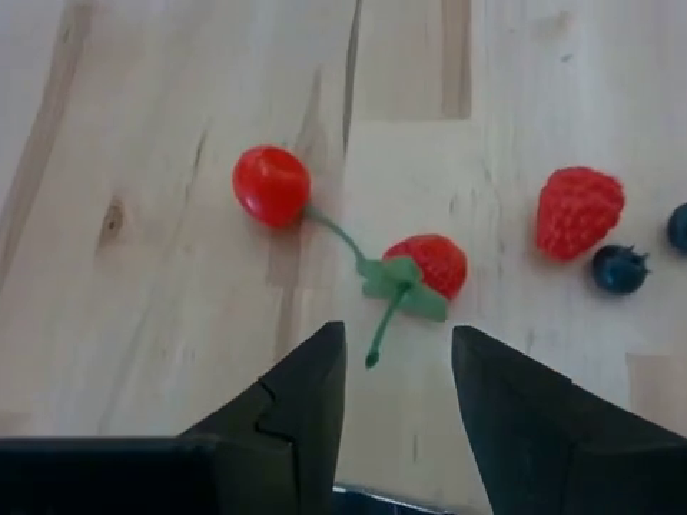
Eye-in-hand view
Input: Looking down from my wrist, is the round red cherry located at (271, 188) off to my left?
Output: yes
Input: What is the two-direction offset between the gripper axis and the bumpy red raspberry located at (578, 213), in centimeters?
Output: 5.3 cm to the right and 2.3 cm up
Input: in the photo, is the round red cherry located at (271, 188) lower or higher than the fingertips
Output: higher
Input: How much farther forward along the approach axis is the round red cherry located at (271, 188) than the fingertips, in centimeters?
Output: approx. 4.6 cm
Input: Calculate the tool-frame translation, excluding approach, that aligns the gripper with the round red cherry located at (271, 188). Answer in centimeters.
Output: 3.7 cm to the left and 2.8 cm up
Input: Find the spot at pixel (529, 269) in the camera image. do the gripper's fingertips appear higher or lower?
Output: lower
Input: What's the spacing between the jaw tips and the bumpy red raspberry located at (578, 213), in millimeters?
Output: approx. 66 mm
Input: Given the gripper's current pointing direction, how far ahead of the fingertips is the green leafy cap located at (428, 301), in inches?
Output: approx. 0.9 in
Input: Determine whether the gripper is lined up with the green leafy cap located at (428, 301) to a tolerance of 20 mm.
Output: yes
